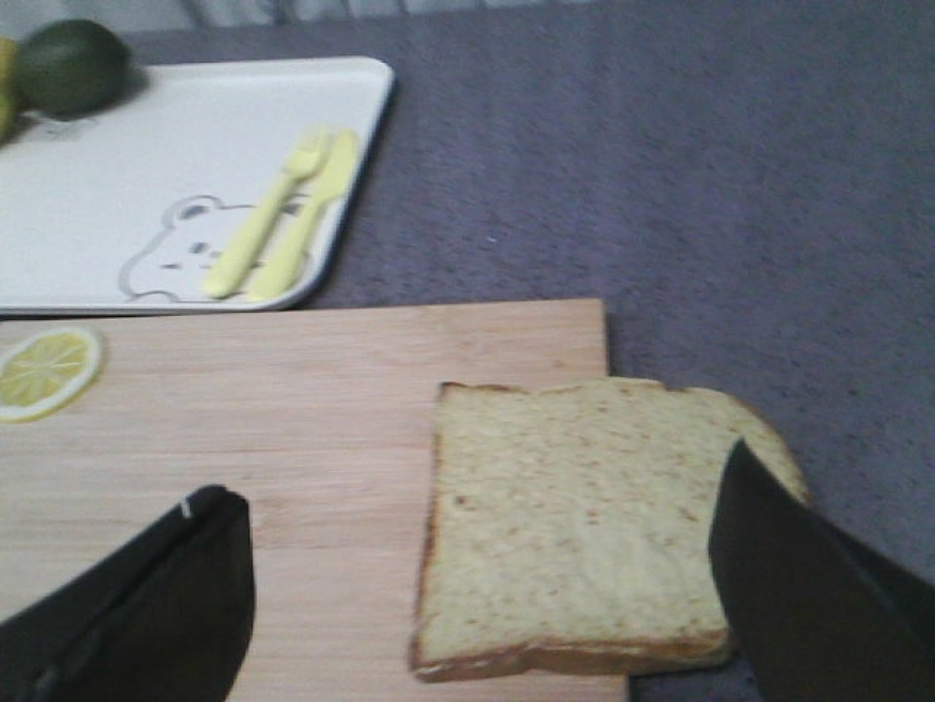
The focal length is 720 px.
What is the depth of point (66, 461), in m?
0.332
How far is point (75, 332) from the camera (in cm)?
38.1
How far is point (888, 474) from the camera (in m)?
0.301
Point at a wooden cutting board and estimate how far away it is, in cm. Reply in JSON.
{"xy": [300, 410], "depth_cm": 33.6}
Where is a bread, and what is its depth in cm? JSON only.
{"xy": [573, 511], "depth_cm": 27.4}
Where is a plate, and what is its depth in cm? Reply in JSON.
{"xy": [124, 198], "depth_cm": 48.7}
